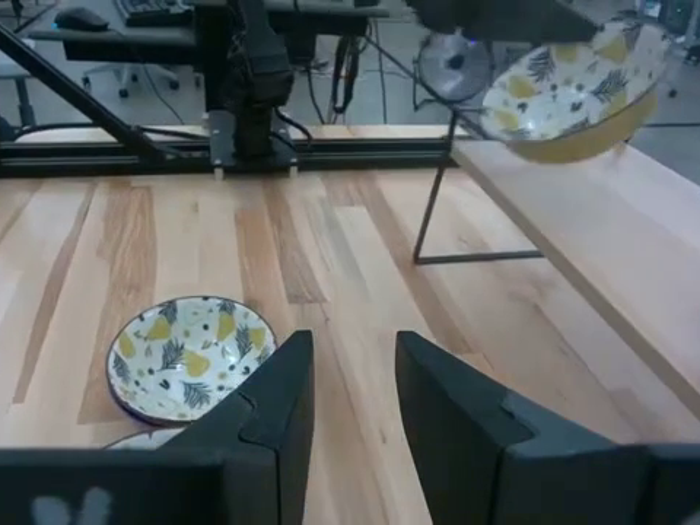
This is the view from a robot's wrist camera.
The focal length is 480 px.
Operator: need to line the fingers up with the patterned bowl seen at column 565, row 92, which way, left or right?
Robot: right
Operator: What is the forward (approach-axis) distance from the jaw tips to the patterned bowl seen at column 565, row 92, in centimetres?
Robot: roughly 28.2 cm
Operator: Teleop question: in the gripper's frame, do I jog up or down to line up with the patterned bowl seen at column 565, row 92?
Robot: up
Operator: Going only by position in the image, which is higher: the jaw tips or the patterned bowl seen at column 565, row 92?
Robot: the patterned bowl seen at column 565, row 92
